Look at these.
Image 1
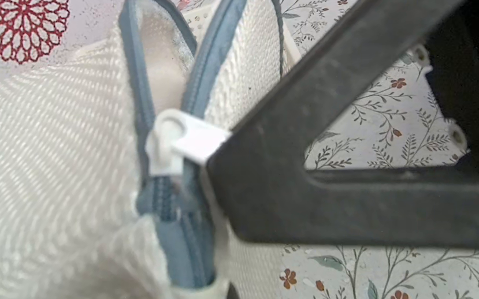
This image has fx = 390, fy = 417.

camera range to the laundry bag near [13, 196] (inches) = 3.9
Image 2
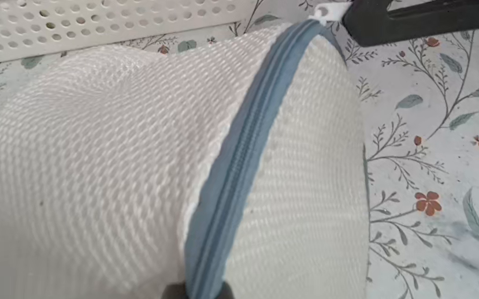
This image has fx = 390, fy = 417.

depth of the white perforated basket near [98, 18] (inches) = 14.3
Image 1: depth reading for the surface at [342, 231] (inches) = 2.6
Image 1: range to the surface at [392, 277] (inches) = 15.2
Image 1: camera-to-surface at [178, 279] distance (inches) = 2.9
